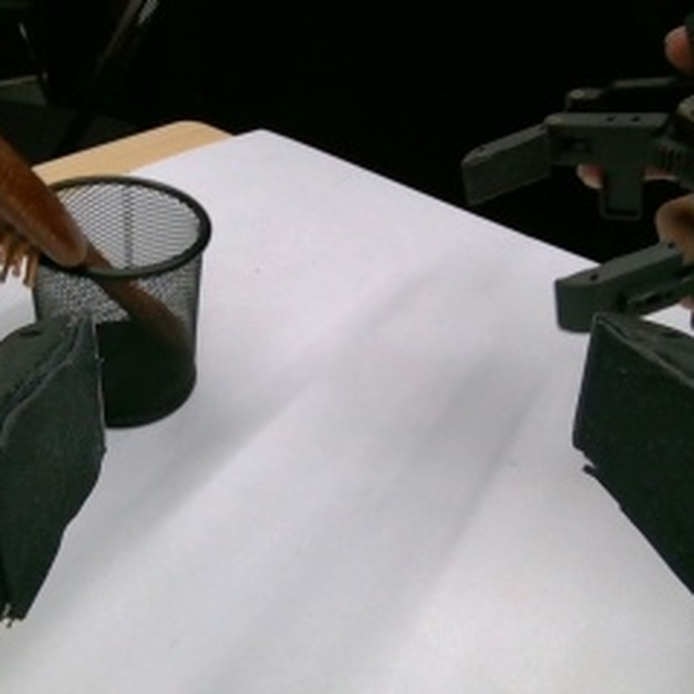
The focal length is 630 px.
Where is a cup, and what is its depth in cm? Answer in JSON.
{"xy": [140, 221], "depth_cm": 33.3}
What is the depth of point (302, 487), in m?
0.314
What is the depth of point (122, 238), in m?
0.339
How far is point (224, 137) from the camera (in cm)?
68.7
